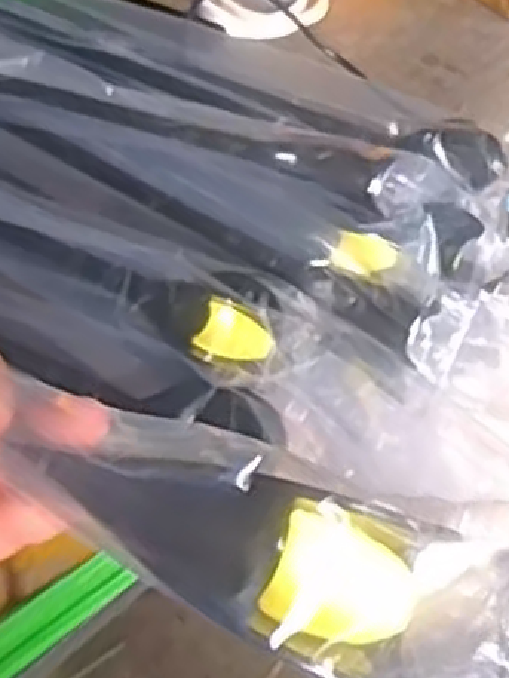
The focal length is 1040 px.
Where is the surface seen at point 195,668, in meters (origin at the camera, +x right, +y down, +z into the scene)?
(-0.064, 0.378, 1.311)

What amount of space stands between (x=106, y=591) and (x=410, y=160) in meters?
0.73

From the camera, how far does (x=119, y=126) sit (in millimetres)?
614

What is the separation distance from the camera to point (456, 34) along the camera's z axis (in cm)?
84.5

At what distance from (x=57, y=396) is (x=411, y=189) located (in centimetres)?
37.7

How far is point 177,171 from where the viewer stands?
1.988ft

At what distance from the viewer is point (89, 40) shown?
703mm

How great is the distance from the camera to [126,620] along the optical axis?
1355mm

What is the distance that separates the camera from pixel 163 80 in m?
0.68

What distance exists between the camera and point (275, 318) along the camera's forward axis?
498mm

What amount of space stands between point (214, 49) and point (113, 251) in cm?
25.1

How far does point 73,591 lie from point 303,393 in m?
0.74

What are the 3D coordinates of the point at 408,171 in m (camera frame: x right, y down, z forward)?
(0.085, -0.092, 0.564)

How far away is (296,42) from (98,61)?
19.0 cm

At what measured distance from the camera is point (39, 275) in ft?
1.82

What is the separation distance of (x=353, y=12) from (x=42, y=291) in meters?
0.47

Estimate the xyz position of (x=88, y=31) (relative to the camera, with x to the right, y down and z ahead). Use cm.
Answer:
(-11.3, -20.9, 70.6)

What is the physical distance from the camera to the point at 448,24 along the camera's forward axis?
864 mm
